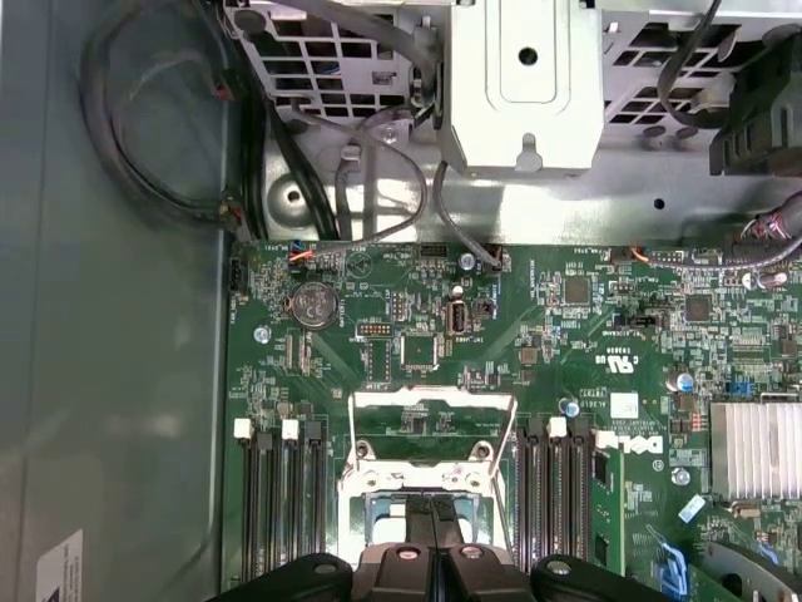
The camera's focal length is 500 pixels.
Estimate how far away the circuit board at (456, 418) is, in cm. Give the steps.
Real span ≈ 22.6 cm
Edges: (226, 413), (710, 425)
Apparent span = √((710 − 226)² + (425 − 413)²) = 484 px
Depth = focal length × real span / apparent span = 500 × 22.6 / 484 = 23.3 cm
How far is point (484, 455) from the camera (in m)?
0.23
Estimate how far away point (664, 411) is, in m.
0.23
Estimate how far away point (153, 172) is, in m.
0.16
